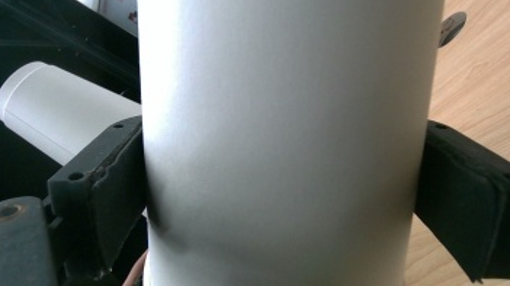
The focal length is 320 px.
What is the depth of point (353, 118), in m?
0.061
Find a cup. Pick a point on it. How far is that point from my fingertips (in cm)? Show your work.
Where the fingertips would meet: at (272, 135), depth ≈ 11.2 cm
Cup: at (282, 105), depth ≈ 6.0 cm
Forward = object depth - fingertip depth = 6.0 - 11.2 = -5.2 cm
Right of the fingertips ≈ -0.2 cm
Down from the fingertips ≈ -1.0 cm
Distance = sqrt(forward^2 + right^2 + down^2) = sqrt((-5.2)^2 + (-0.2)^2 + (-1.0)^2) = 5.3 cm
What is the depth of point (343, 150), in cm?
6.3
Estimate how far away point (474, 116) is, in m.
0.265
